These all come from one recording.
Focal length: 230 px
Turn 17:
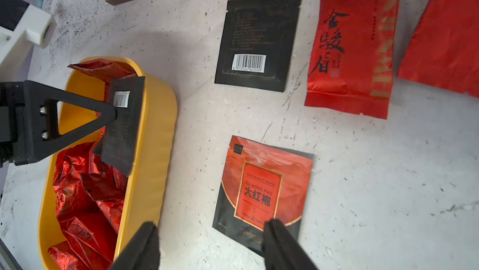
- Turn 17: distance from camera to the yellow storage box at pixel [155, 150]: 24.0 centimeters
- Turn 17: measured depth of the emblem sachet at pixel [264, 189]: 20.5 centimeters
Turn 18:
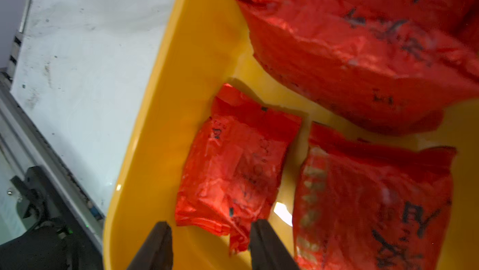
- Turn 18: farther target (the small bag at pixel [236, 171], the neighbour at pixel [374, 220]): The small bag
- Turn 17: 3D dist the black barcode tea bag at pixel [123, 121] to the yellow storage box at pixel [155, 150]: 4.3 centimeters
